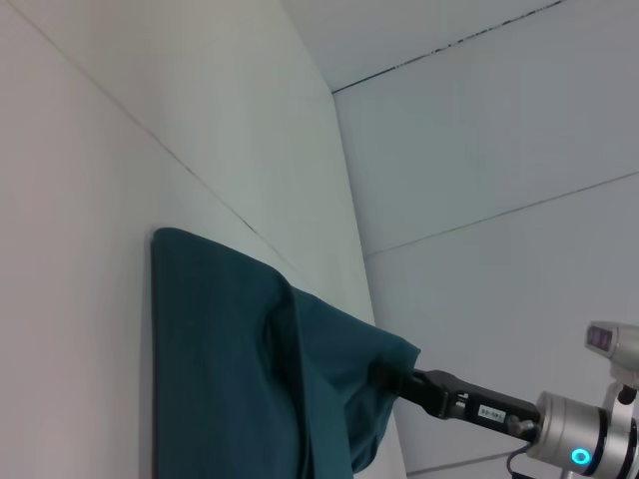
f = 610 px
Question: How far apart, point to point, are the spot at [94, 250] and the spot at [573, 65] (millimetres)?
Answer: Approx. 971 mm.

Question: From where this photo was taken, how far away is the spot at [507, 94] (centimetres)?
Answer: Approx. 111.3 cm.

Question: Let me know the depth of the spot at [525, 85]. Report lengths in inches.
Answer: Approx. 43.5 in.

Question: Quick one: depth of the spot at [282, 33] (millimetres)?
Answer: Approx. 1030 mm.

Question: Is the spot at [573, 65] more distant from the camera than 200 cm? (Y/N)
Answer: N.

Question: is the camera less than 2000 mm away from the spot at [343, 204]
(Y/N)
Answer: Y.

